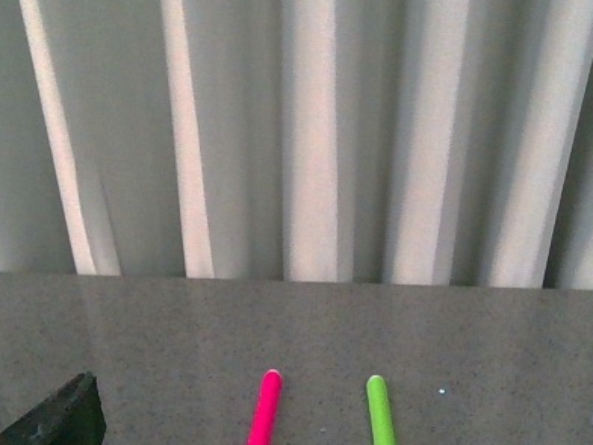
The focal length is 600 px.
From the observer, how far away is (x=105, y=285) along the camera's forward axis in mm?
648

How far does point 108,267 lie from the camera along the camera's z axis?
67.0 cm

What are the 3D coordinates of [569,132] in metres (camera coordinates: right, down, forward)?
(0.249, -0.082, 0.555)

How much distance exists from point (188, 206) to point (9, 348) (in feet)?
0.714

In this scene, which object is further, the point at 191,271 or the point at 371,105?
the point at 191,271

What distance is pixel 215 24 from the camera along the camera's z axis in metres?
0.544

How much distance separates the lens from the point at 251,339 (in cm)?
56.1

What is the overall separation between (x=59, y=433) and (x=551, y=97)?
0.549 meters

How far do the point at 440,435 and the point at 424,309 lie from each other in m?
0.180

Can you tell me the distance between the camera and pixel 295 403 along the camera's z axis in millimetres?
480

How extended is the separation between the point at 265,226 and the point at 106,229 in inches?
6.80

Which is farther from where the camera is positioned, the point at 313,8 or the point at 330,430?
the point at 313,8

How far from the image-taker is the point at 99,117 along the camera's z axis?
1.968 ft

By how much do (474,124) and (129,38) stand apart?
0.341 metres

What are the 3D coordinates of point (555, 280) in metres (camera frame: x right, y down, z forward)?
(0.288, 0.065, 0.667)

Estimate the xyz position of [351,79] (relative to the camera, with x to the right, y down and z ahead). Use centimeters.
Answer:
(5.0, -12.9, 55.6)

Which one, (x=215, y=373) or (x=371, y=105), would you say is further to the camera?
(x=371, y=105)

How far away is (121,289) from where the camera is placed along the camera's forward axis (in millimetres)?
642

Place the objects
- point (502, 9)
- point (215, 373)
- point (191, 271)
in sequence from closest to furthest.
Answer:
point (215, 373) → point (502, 9) → point (191, 271)

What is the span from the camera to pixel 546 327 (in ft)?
1.907

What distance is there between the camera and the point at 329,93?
55.3 centimetres

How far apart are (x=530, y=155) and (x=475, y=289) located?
157 mm

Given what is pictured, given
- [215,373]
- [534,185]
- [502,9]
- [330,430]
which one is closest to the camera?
[330,430]
